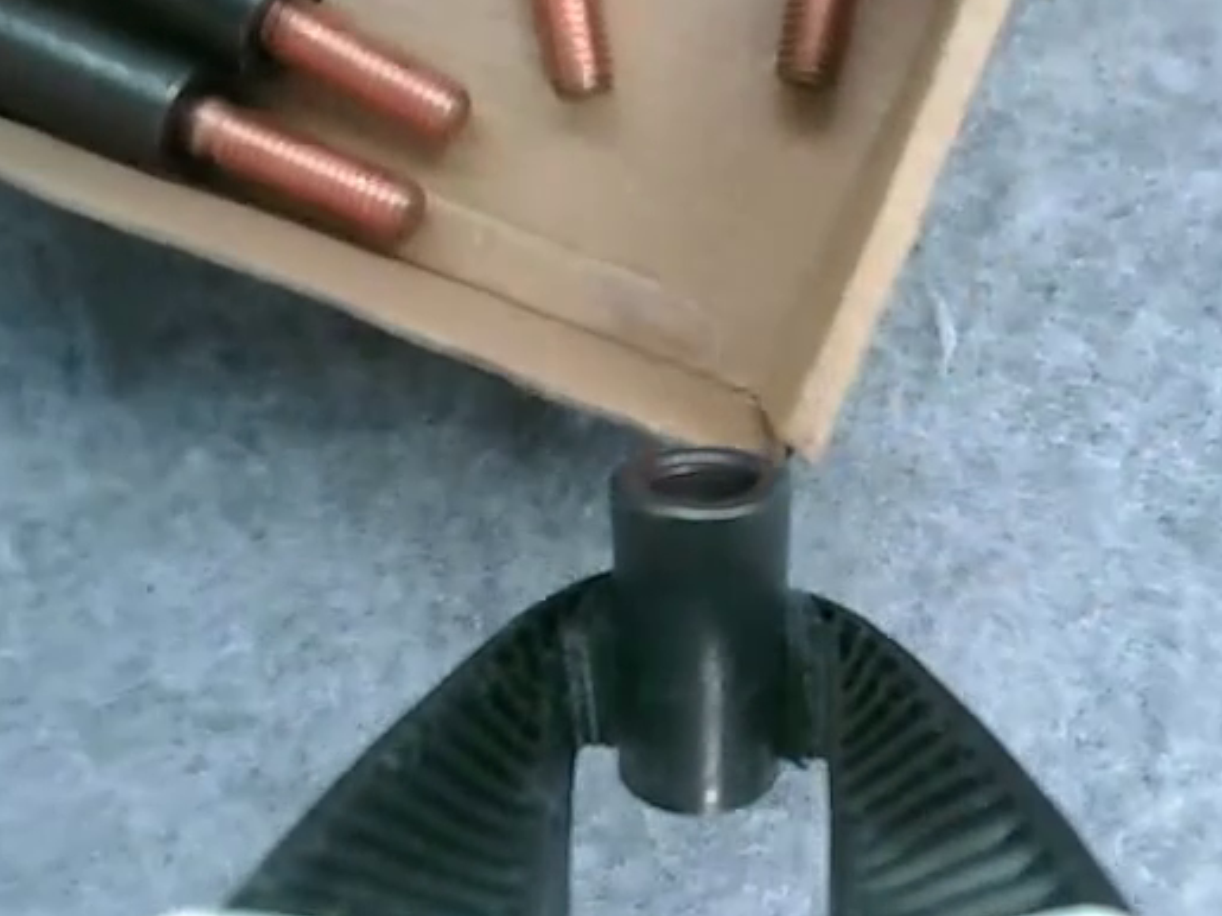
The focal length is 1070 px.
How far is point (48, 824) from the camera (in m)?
0.17
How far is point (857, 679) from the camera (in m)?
0.11
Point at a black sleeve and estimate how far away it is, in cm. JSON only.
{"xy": [694, 601], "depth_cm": 10.5}
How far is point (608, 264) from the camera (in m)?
0.16
